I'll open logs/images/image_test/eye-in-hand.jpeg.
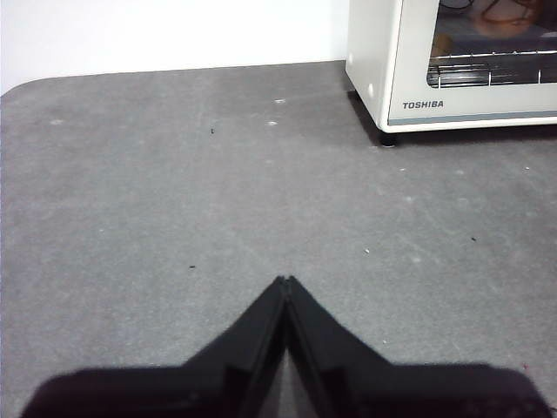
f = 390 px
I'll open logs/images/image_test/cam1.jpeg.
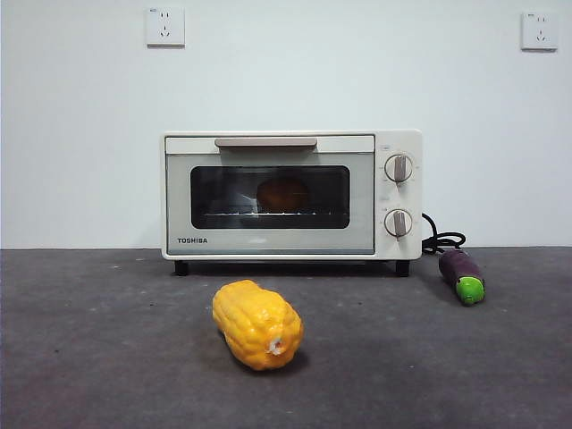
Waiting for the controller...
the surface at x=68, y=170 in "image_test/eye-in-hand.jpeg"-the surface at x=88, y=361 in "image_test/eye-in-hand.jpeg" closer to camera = the surface at x=88, y=361 in "image_test/eye-in-hand.jpeg"
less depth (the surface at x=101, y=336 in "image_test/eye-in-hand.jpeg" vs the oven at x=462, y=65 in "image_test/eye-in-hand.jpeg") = the surface at x=101, y=336 in "image_test/eye-in-hand.jpeg"
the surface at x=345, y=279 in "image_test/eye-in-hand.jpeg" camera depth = 27.9 cm
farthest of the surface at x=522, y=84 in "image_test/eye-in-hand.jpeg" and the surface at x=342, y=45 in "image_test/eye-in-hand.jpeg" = the surface at x=342, y=45 in "image_test/eye-in-hand.jpeg"
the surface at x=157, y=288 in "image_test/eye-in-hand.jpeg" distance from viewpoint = 27.8 cm
